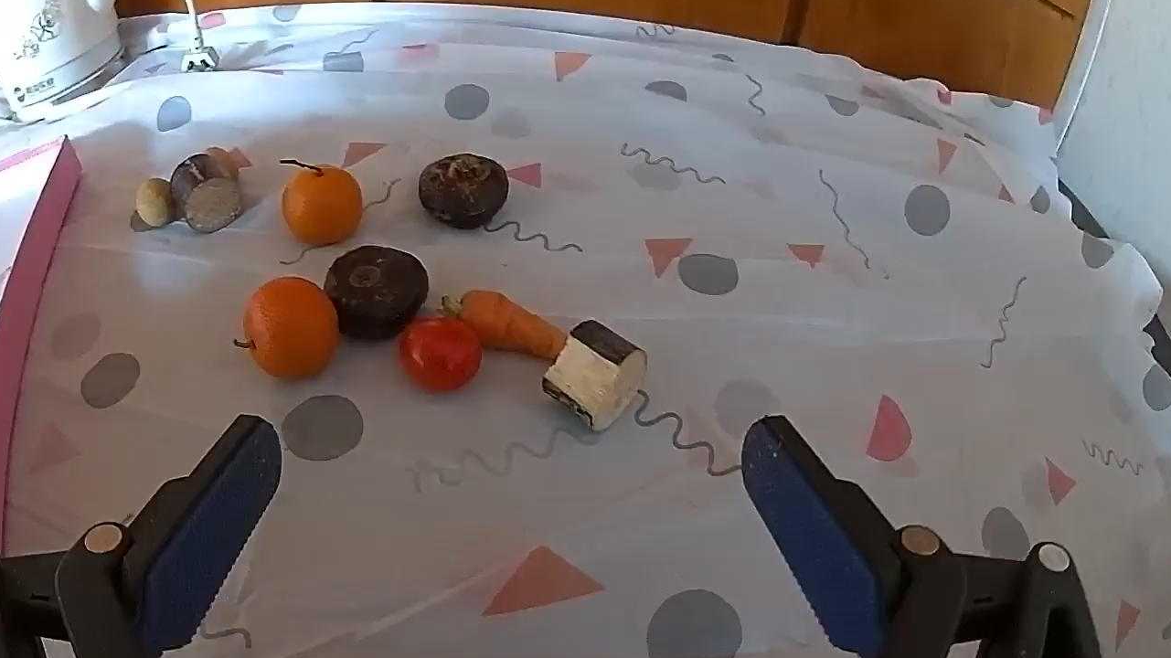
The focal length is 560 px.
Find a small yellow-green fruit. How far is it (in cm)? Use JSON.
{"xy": [154, 197], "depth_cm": 26.0}
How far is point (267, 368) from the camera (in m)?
0.194
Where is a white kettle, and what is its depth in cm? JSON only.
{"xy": [47, 37], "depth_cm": 36.4}
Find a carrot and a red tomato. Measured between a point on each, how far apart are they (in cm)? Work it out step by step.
Carrot: pixel (504, 325), depth ≈ 21.8 cm
Red tomato: pixel (438, 350), depth ≈ 20.0 cm
Offset across the image ≈ 2.5 cm
Depth offset = 21.8 - 20.0 = 1.8 cm
Total distance = √(offset across the image² + depth offset²) = √(2.5² + 1.8²) = 3.1 cm
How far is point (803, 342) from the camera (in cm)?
22.8
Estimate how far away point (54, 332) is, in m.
0.208
